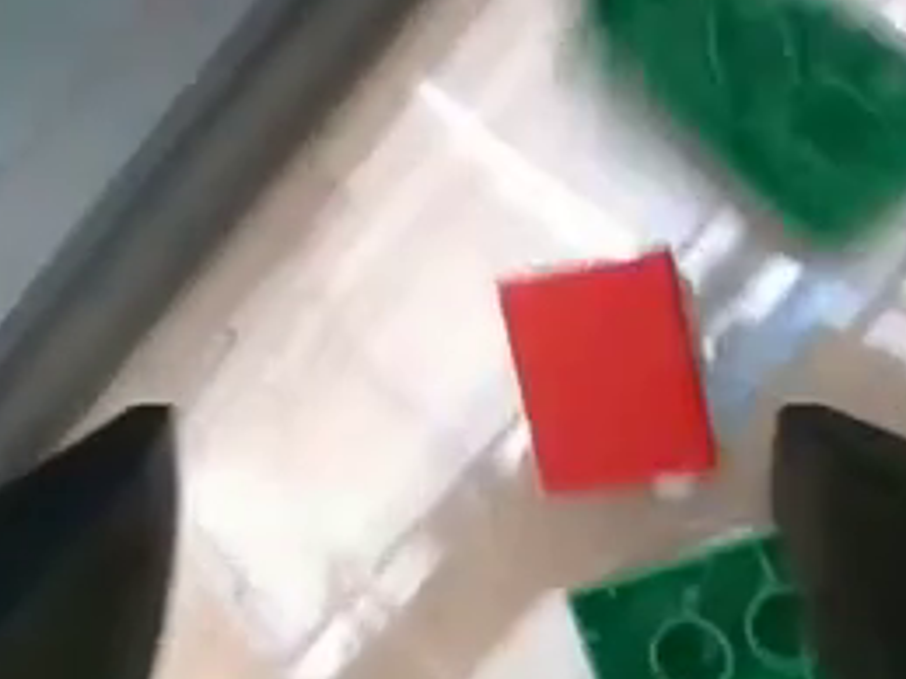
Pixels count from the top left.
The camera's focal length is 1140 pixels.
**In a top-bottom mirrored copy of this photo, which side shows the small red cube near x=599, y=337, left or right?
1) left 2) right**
2) right

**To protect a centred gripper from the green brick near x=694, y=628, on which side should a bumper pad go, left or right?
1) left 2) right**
2) right

